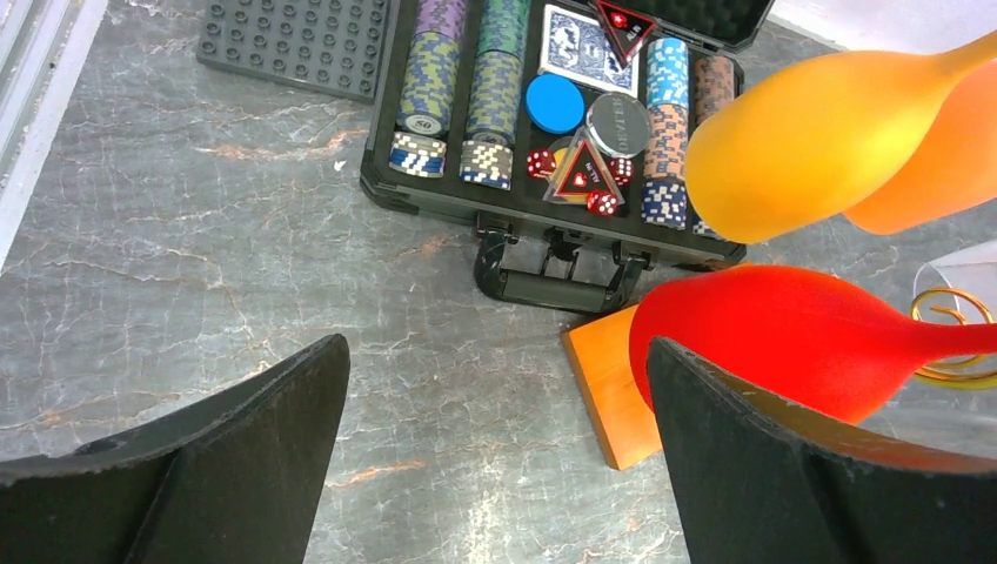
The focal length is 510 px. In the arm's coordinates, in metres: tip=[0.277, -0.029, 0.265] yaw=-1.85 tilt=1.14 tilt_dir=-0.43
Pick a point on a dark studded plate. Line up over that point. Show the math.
Dark studded plate: at (294, 40)
Going straight down, the gripper lands at: (400, 381)
Gap right in the picture ≈ -0.094 m
Gap up in the picture ≈ 0.259 m
Picture right, in the arm's axes = (cos(yaw), sin(yaw)) = (cos(-1.85), sin(-1.85)) = (-0.276, -0.961)
Picture up, in the arm's axes = (-sin(yaw), cos(yaw)) = (0.961, -0.276)
Move = gap right · picture right + gap up · picture up = -0.094 · (-0.276, -0.961) + 0.259 · (0.961, -0.276) = (0.275, 0.019) m
Target = tip + move = (0.277, -0.029) + (0.275, 0.019) = (0.552, -0.010) m
Distance to move = √(0.275² + 0.019²) = 0.276 m
Lined up already (within 0.02 m)? 0.276 ≥ 0.02, so no
